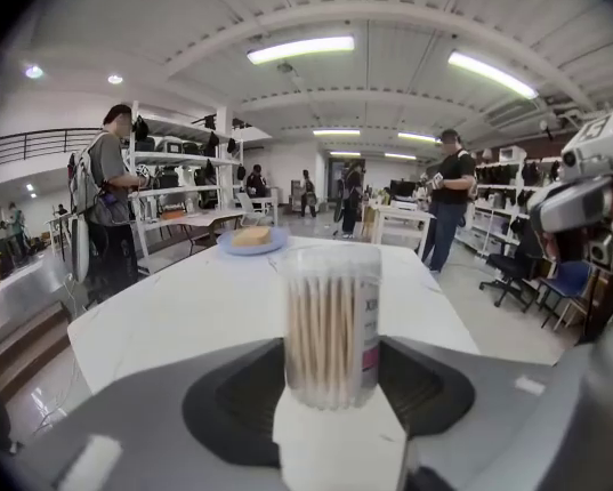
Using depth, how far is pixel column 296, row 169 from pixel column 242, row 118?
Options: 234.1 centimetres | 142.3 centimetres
234.1 centimetres
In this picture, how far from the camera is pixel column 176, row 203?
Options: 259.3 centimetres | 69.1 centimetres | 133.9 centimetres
259.3 centimetres
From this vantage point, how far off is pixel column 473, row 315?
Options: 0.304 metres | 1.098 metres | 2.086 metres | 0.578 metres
1.098 metres
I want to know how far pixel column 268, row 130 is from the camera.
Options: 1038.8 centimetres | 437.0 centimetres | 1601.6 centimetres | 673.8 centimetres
437.0 centimetres
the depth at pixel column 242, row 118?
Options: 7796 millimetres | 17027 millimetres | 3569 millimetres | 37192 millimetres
3569 millimetres
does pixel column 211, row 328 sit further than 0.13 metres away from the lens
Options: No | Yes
Yes
